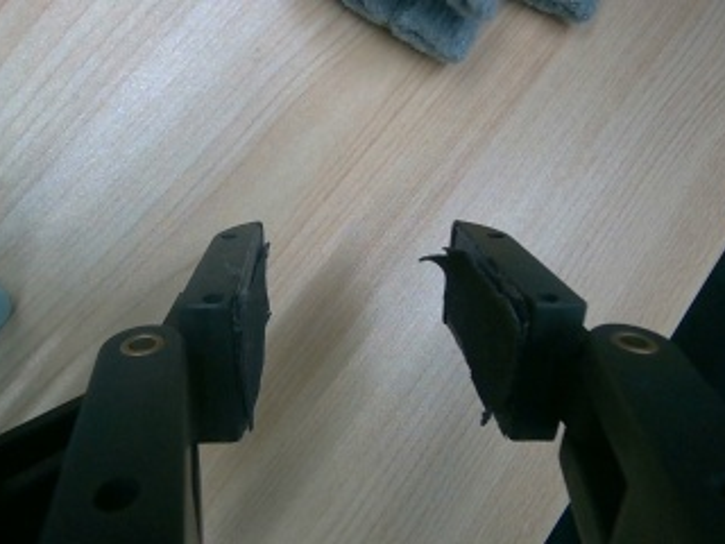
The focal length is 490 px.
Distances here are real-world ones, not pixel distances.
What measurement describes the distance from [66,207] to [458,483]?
132 millimetres

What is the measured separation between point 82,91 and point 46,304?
2.34 inches

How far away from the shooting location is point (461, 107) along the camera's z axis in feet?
0.500

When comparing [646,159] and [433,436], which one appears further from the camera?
[646,159]

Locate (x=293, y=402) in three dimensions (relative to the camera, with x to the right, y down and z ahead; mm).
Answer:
(-19, 36, 133)

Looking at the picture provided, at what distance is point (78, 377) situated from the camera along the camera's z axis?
122 millimetres

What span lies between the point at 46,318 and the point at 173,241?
0.126 ft

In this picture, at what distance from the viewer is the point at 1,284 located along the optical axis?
12.0 centimetres

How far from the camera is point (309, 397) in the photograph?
0.438 ft

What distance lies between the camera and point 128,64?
0.133 m

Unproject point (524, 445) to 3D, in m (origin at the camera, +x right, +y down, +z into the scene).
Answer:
(0.046, 0.050, 0.145)

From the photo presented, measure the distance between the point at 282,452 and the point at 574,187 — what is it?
11.8 centimetres

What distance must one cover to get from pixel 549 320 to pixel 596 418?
0.60 inches

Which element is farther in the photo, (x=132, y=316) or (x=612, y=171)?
(x=612, y=171)

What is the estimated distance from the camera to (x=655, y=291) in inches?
6.29

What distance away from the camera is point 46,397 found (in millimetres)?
120

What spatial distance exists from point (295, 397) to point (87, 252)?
0.224 feet

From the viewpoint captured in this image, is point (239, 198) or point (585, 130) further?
point (585, 130)

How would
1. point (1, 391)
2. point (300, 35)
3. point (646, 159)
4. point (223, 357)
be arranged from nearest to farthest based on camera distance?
point (223, 357) → point (1, 391) → point (300, 35) → point (646, 159)

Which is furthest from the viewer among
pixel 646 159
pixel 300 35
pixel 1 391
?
pixel 646 159

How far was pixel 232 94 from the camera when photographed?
5.44 inches

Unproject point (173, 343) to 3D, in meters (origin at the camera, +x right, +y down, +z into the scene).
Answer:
(-0.029, 0.011, 0.073)

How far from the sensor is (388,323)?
14.0cm
